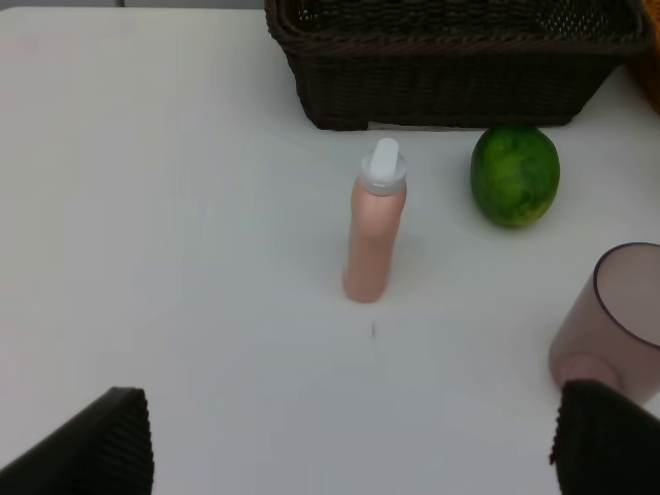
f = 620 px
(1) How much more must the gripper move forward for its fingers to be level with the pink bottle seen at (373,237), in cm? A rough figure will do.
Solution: Roughly 25 cm.
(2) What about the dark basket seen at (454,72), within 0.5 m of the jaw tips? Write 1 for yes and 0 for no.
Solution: 1
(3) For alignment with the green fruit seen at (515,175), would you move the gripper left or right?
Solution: Right, I think.
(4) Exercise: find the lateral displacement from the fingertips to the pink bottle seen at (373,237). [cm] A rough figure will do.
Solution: Around 2 cm right.
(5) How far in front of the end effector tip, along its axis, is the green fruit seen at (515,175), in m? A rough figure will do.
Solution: Roughly 0.32 m.
